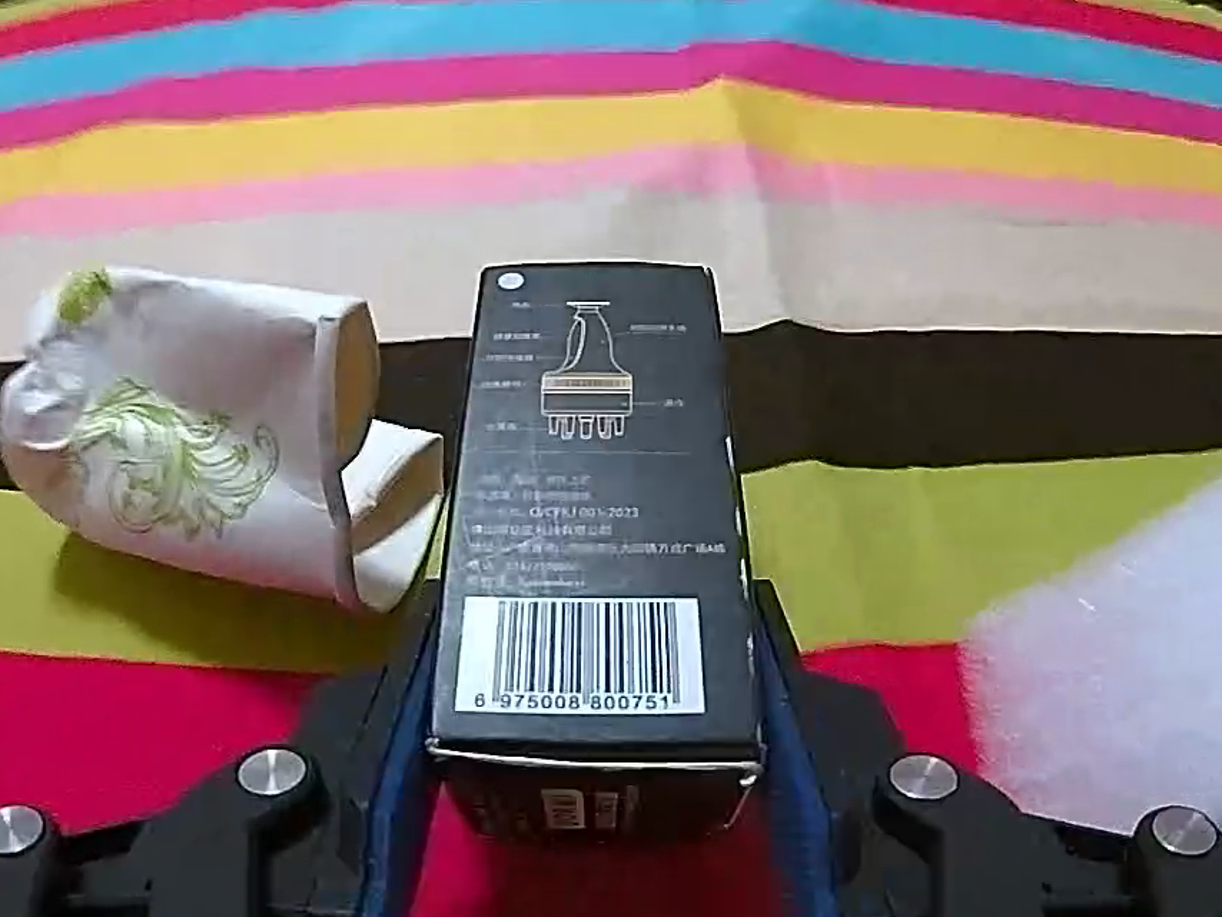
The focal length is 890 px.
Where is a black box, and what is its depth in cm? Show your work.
Pixel: (594, 507)
Opposite edges: (447, 544), (748, 561)
Size in pixels = √((748 − 447)² + (561 − 544)²) = 301 px
True size ≈ 3.8 cm
Depth = focal length × true size ÷ size in pixels = 890 × 3.8 ÷ 301 = 11.2 cm
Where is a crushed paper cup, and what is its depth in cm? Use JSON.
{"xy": [199, 434], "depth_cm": 13.7}
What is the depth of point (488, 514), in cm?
11.3
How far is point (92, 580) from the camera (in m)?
0.161
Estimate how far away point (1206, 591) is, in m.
0.107
